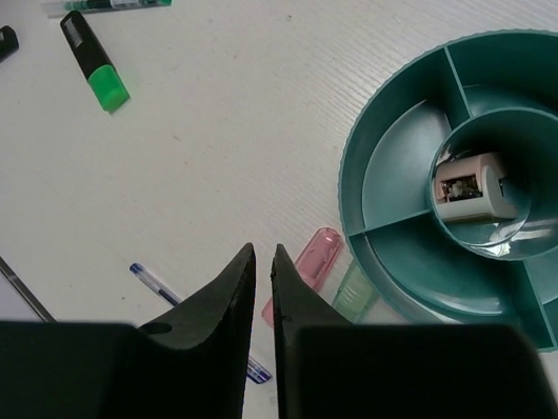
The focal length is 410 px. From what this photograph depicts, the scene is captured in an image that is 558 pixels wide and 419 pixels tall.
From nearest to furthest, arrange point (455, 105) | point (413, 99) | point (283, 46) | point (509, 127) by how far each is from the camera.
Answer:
point (509, 127) → point (455, 105) → point (413, 99) → point (283, 46)

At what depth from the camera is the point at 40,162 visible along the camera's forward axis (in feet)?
1.313

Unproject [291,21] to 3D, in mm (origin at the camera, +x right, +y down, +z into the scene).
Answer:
(10, -148, 324)

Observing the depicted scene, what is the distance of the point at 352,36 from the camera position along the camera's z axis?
12.10 inches

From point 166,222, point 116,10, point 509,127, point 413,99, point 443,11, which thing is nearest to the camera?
point 509,127

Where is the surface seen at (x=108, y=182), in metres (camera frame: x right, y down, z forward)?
(-0.154, -0.024, 0.373)

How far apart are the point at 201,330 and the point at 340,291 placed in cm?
22.9

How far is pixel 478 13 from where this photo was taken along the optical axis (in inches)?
11.02

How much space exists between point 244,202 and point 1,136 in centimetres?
28.1

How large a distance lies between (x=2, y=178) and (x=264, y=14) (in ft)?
1.015

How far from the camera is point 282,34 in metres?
0.325

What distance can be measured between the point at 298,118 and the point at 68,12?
0.260 m

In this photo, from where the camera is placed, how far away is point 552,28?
265 mm

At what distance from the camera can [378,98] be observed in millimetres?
211

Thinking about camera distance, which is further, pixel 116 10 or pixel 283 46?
pixel 116 10

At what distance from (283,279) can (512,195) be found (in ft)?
0.614

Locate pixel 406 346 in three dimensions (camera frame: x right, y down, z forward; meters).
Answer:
(0.010, 0.011, 0.033)

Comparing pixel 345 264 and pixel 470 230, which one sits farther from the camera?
pixel 345 264

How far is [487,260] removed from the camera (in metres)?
0.248

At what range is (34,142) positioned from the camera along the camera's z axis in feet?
1.327

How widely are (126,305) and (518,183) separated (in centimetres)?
31.5

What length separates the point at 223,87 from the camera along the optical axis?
1.114 feet

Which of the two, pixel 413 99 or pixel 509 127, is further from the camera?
pixel 413 99
